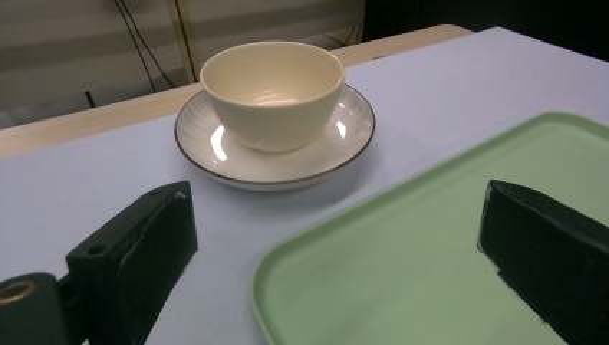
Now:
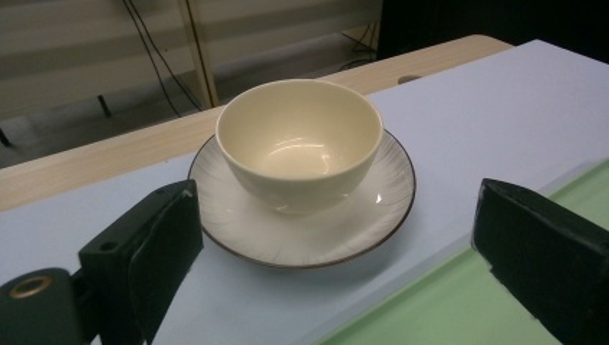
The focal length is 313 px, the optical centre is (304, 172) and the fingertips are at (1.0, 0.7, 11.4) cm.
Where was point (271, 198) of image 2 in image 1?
[249, 132]
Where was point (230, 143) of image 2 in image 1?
[213, 85]
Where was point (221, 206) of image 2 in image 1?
[207, 148]
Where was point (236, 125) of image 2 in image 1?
[218, 74]
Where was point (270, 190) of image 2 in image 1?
[247, 121]
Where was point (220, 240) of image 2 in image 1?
[206, 168]
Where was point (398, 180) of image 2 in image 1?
[362, 126]
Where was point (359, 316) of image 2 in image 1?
[324, 222]
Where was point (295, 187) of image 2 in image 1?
[268, 115]
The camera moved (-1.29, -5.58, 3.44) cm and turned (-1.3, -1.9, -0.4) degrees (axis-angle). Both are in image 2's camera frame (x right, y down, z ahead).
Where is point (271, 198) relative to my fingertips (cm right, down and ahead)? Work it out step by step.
In image 1: (249, 132)
Lens distortion: small
Corrected for the turn = (249, 132) rotated by (1.3, 1.9, 0.4) degrees = (260, 125)
Shift in y = 125 − 198 = -73 px
Pixels from centre = 125 − 172 = -47 px
Depth = (focal length × move down − pixels from centre × move ahead) / shift = (313 × (-5.58) − (-47) × 3.44) / (-73) = (-1746.54 − (-161.68)) / (-73) = -1584.86 / (-73) = 21.7 cm
Right of the camera = (x − centre x) × depth / focal length = (271 − 304) × 21.7 / 313 = -2.3 cm
Down from the camera = (y − centre y) × depth / focal length = (198 − 172) × 21.7 / 313 = 1.8 cm
Offset = (right, down, depth) − fingertips = (-2.3, 1.8, 21.7) − (1.0, 0.7, 11.4) = (-3.3, 1.1, 10.3) cm
Between the fingers? no
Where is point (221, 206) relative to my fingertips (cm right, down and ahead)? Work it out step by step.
In image 1: (207, 148)
Lens distortion: small
Corrected for the turn = (207, 148) rotated by (1.3, 1.9, 0.4) degrees = (218, 140)
Shift in y = 140 − 206 = -66 px
Pixels from centre = 140 − 172 = -32 px
Depth = (focal length × move down − pixels from centre × move ahead) / shift = (313 × (-5.58) − (-32) × 3.44) / (-66) = (-1746.54 − (-110.08)) / (-66) = -1636.46 / (-66) = 24.8 cm
Right of the camera = (x − centre x) × depth / focal length = (221 − 304) × 24.8 / 313 = -6.6 cm
Down from the camera = (y − centre y) × depth / focal length = (206 − 172) × 24.8 / 313 = 2.7 cm
Offset = (right, down, depth) − fingertips = (-6.6, 2.7, 24.8) − (1.0, 0.7, 11.4) = (-7.6, 2.0, 13.4) cm
Between the fingers? no
